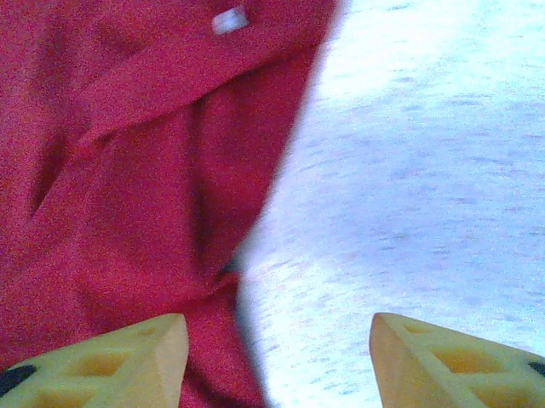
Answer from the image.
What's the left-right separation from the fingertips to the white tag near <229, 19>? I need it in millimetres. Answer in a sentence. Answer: Lining my fingers up with the white tag near <229, 19> takes a sideways move of 28 mm left.
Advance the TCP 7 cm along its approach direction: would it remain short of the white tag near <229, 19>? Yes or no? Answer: Yes.
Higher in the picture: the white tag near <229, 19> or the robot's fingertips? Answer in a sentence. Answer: The white tag near <229, 19> is higher in the picture.
